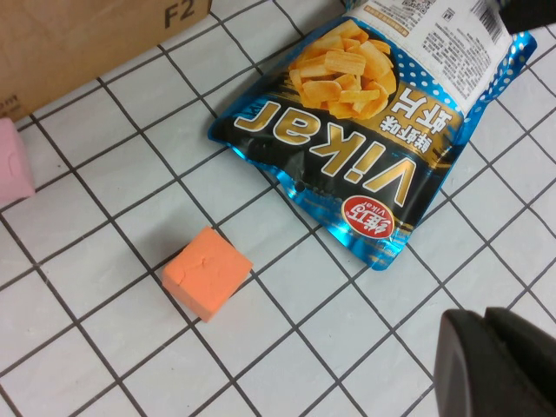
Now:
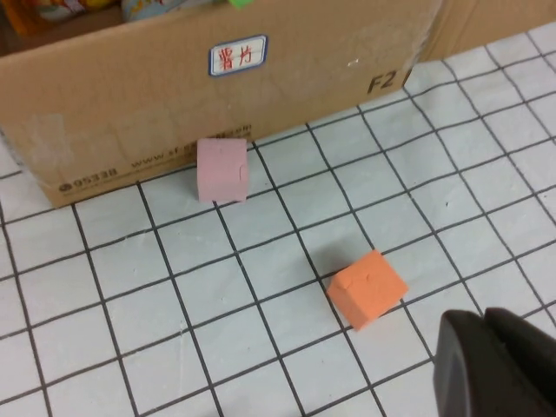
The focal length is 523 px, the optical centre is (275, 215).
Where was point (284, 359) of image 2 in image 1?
[124, 381]
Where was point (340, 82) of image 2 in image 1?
[122, 19]
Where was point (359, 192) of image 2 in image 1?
[180, 153]
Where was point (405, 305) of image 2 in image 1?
[256, 275]
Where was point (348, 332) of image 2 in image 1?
[197, 325]
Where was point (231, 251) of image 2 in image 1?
[29, 265]
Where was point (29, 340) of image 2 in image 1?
out of view
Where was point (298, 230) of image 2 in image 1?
[113, 218]
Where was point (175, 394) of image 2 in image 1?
out of view
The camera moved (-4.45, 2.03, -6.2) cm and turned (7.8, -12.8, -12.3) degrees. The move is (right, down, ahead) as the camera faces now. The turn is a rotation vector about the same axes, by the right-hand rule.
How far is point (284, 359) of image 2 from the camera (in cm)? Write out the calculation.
Same point in image 1: (124, 381)
Lens distortion: small
With the camera's turn undone = (124, 381) rotated by (-7.8, 12.8, 12.3) degrees = (201, 429)
Parallax in x = 201 - 284 = -83 px
Pixels from centre = 201 - 275 = -74 px
Depth = (focal length * move right - pixels from centre * move ahead) / parallax = (523 * (-4.45) - (-74) * (-6.2)) / (-83) = (-2327.35 - 458.8) / (-83) = -2786.15 / (-83) = 33.6 cm
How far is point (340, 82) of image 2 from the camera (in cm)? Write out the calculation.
Same point in image 1: (122, 19)
Lens distortion: small
With the camera's turn undone = (122, 19) rotated by (-7.8, 12.8, 12.3) degrees = (280, 87)
Parallax in x = 280 - 340 = -60 px
Pixels from centre = 280 - 275 = 5 px
Depth = (focal length * move right - pixels from centre * move ahead) / parallax = (523 * (-4.45) - 5 * (-6.2)) / (-60) = (-2327.35 - (-31)) / (-60) = -2296.35 / (-60) = 38.3 cm
